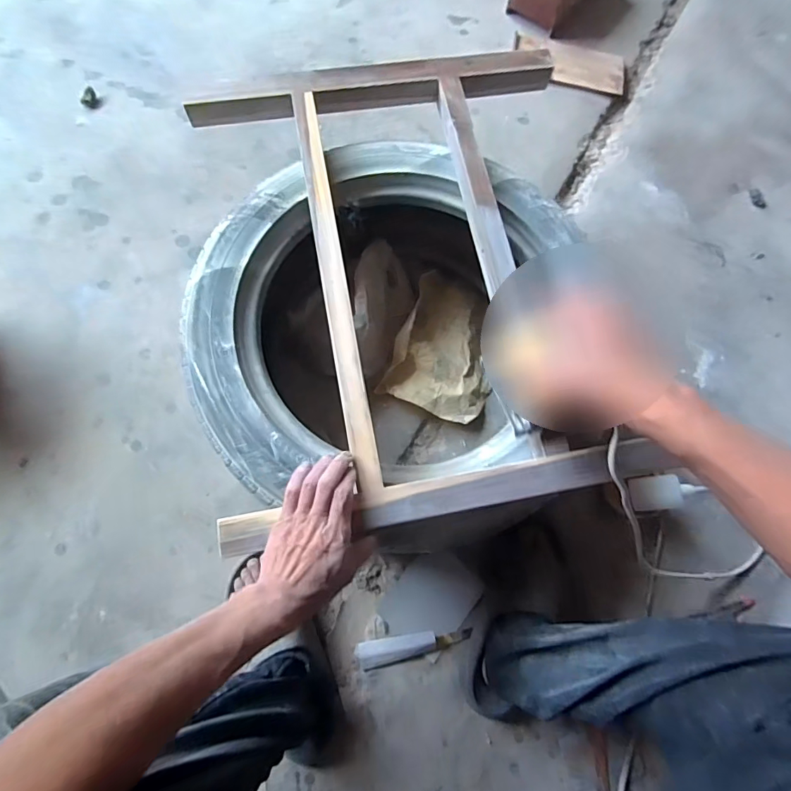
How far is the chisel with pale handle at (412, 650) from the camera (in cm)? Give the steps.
Opposite edges: (355, 657), (472, 631)
Real size ≈ 17.6 cm
Size in the image = √((472 - 355)² + (657 - 631)²) = 120 px
Focal length ≈ 470 px
Depth = focal length · real size / size in the image = 470 · 17.6 / 120 = 68.9 cm
